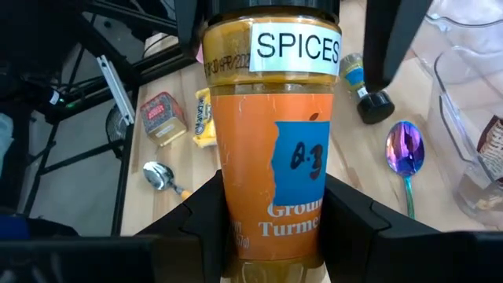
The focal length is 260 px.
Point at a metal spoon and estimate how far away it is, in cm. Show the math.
Pixel: (159, 175)
Edges: (156, 189), (173, 174)
Size in pixels = √((173 - 156)² + (189 - 174)²) = 23 px
Actual size ≈ 3.7 cm
Distance = focal length · actual size / size in pixels = 260 · 3.7 / 23 = 41.8 cm
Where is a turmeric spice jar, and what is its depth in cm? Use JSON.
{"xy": [271, 44], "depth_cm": 6.6}
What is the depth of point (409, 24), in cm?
8.1
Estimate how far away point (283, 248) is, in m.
0.078
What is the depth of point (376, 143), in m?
0.349
